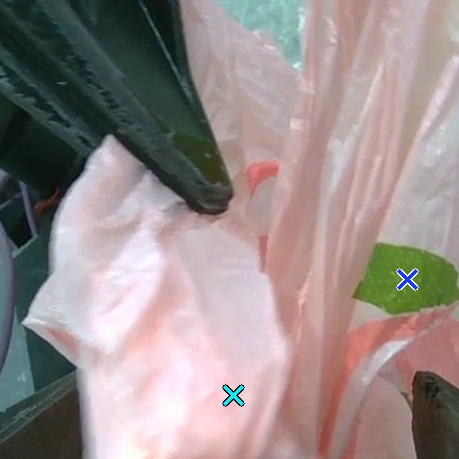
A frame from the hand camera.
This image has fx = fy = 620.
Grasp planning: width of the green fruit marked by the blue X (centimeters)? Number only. 1.1
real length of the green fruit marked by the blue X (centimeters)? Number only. 1.7
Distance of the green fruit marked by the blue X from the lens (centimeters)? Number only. 10.6
